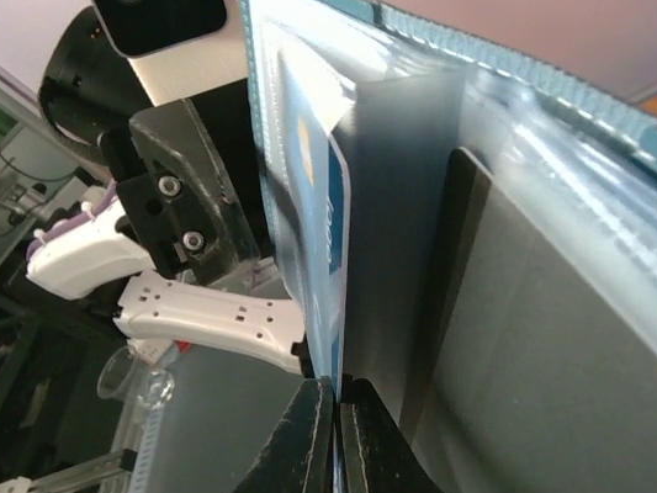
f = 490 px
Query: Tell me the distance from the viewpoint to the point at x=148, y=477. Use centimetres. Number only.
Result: 73.6
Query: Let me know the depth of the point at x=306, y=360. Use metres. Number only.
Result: 0.457
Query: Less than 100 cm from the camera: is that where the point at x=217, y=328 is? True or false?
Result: true
